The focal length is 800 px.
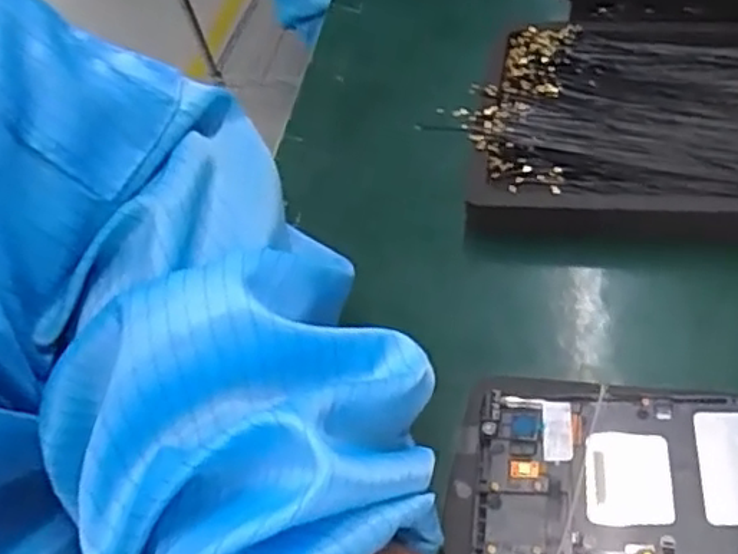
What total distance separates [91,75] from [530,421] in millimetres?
186

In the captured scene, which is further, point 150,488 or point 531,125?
point 531,125

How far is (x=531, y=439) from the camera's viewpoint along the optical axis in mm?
281

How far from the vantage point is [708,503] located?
0.832 feet

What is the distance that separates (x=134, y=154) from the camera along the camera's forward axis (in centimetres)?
27.6

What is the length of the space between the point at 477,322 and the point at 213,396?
13.7cm

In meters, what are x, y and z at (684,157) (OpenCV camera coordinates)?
(0.155, -0.059, 0.375)

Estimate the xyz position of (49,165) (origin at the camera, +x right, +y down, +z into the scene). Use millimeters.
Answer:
(-95, -34, 261)

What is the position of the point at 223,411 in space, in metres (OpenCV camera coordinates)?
(-0.041, 0.039, 0.247)

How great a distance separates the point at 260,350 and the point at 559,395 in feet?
0.373

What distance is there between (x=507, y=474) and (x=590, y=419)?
0.035 m

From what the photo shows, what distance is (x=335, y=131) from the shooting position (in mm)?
459

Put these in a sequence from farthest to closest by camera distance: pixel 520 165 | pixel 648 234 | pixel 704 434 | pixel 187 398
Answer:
pixel 520 165
pixel 648 234
pixel 704 434
pixel 187 398

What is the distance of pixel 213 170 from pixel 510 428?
13.8 cm

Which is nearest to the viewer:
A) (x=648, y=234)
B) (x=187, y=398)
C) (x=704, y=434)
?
(x=187, y=398)

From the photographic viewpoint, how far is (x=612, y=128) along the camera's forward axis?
0.391 meters

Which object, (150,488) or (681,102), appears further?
(681,102)

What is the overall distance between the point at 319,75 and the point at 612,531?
1.073 ft

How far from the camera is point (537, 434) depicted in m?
0.281

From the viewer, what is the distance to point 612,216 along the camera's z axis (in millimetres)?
354

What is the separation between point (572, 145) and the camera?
0.388 m

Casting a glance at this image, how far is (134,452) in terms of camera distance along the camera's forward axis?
24.2cm

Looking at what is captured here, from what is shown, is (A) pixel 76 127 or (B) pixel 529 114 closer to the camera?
(A) pixel 76 127
